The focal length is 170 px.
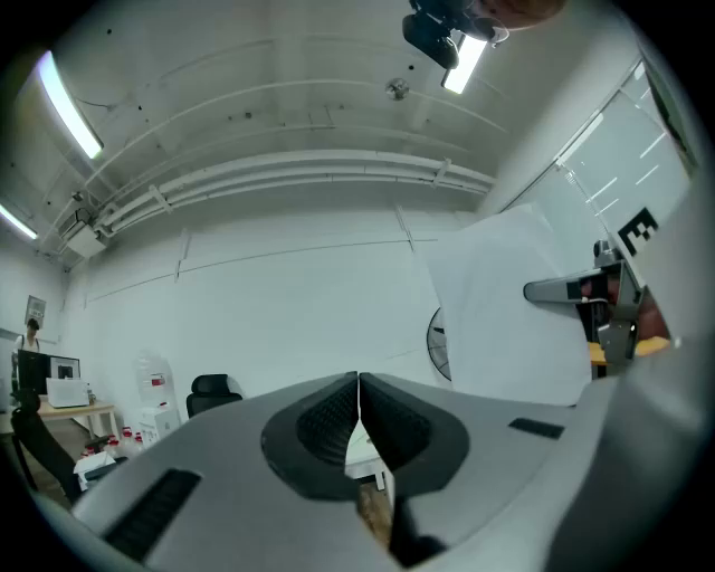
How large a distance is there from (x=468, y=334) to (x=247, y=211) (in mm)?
2280

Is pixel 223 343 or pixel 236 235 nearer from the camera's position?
pixel 223 343

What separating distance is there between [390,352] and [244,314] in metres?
1.322

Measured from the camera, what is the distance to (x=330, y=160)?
1364 mm

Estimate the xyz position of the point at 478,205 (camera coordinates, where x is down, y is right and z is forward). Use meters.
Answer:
(-1.262, 1.843, 2.107)

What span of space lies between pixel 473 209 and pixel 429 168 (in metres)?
1.194

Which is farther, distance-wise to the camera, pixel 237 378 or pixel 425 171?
pixel 425 171

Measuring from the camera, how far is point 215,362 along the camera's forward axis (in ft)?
3.738

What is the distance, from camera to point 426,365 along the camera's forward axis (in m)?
1.383

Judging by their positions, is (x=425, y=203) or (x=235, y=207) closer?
(x=235, y=207)

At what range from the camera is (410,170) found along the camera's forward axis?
156.9 centimetres

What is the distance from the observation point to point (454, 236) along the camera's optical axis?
267 millimetres

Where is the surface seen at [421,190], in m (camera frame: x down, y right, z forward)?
(-1.414, 0.929, 2.175)

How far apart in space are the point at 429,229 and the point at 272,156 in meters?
1.847

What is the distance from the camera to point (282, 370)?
3.999ft

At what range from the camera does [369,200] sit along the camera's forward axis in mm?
1951

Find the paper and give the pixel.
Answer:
(508,313)

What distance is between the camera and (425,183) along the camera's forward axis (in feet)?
5.500
